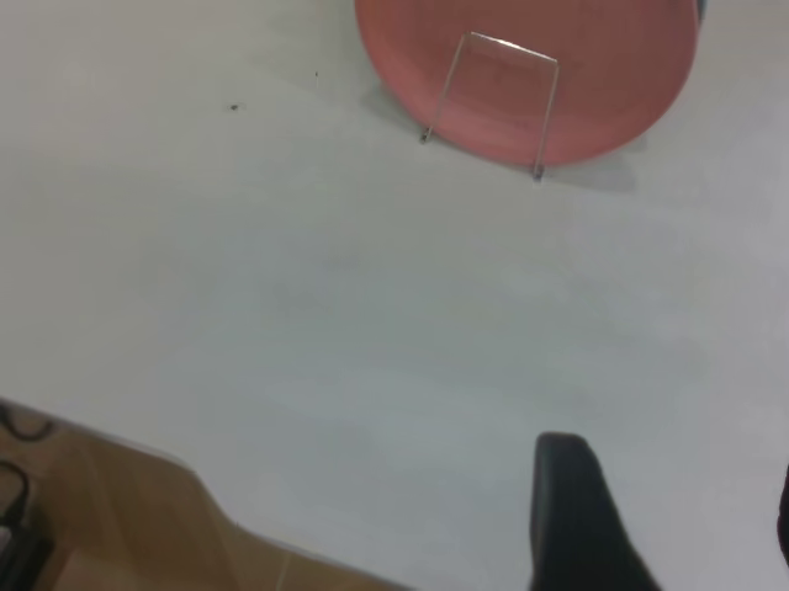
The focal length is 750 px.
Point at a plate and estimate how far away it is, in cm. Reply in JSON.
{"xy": [604, 62], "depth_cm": 48.6}
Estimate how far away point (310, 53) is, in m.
0.563
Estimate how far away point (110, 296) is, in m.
0.462
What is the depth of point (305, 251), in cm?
48.7
